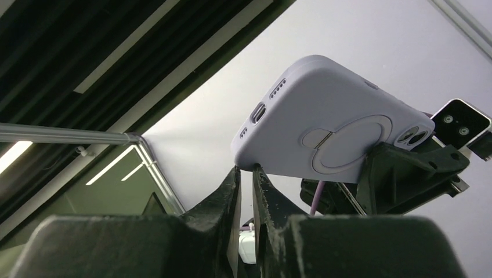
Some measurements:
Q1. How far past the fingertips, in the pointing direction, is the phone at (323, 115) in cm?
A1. Around 1.0 cm to go.

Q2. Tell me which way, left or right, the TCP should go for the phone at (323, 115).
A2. Right, no doubt.

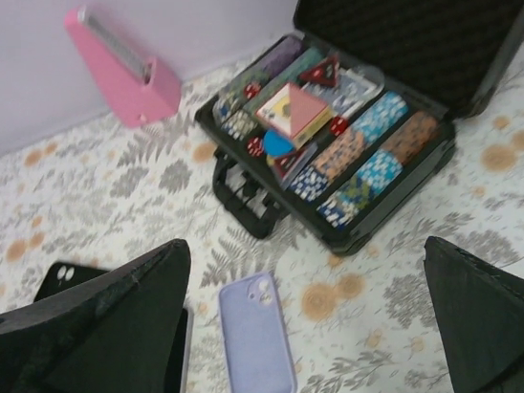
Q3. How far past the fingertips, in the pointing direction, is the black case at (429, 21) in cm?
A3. Around 40.2 cm to go.

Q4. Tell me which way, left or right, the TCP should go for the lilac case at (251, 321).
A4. Left, no doubt.

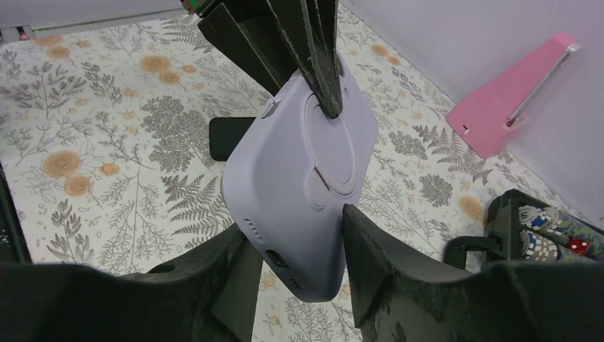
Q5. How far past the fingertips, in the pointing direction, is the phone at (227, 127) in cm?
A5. Around 25.8 cm to go.

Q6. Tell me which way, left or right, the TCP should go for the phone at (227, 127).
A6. Left, no doubt.

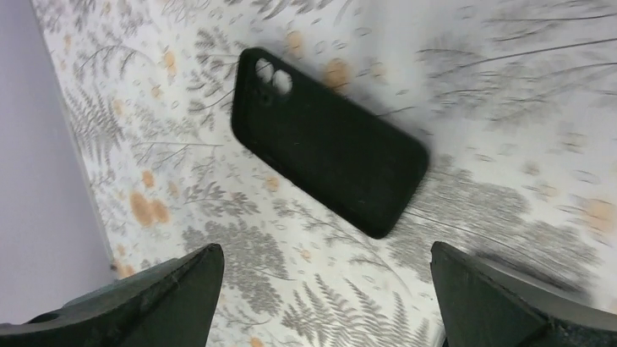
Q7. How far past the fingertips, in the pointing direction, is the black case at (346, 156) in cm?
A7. Around 10.2 cm to go.

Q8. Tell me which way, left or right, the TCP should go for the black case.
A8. Right, no doubt.

